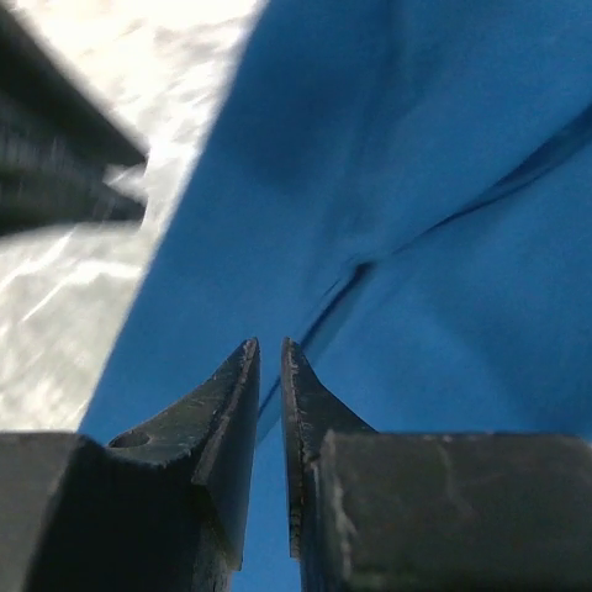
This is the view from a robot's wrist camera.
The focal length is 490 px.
how far do the fingers have to go forward to get to the cloth at (461, 246)
A rough figure will do. Don't use digits.

fifty-seven millimetres

pointing line of jaws within 50 millimetres of the cloth at (461, 246)
(Y/N)

N

